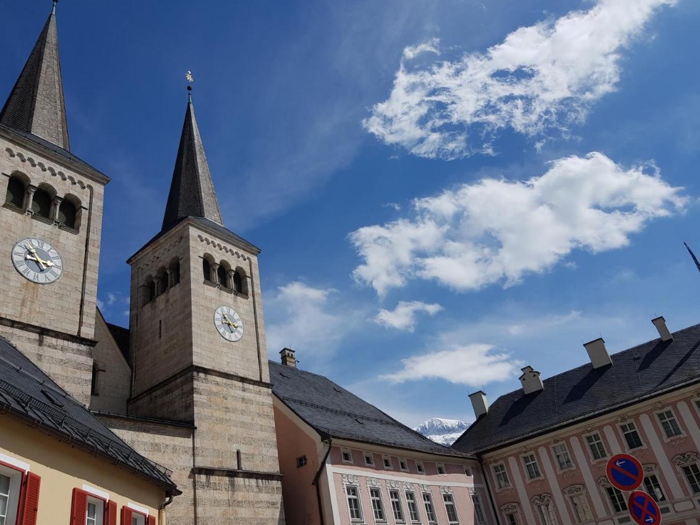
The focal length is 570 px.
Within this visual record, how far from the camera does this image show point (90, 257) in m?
23.7

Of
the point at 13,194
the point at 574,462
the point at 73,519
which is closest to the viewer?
the point at 73,519

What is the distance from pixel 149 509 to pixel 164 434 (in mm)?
6314

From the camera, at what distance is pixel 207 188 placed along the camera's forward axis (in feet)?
113

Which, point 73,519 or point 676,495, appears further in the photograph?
point 676,495

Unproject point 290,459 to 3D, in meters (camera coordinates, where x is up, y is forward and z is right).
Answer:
(-9.70, 28.28, -2.92)

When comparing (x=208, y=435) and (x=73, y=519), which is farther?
(x=208, y=435)

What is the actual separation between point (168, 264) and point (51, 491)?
62.1 ft

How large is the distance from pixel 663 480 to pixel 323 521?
18441mm

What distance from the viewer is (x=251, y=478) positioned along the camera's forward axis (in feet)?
77.7

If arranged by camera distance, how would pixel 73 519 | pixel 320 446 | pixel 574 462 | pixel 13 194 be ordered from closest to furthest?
pixel 73 519, pixel 13 194, pixel 320 446, pixel 574 462

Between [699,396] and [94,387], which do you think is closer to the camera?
[94,387]

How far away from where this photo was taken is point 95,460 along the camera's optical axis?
530 inches

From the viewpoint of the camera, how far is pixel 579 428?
33798 millimetres

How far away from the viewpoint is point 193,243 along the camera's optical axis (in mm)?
29114

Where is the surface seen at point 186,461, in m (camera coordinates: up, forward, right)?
(-7.63, 21.91, -6.27)

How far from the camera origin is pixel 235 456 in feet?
78.6

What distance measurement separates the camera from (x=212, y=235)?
100 feet

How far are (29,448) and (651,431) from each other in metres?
31.0

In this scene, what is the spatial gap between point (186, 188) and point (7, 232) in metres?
13.2

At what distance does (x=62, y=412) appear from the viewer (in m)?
13.9

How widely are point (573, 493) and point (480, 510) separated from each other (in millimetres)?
5413

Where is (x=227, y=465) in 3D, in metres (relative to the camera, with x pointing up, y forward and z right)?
(-8.31, 23.39, -5.00)
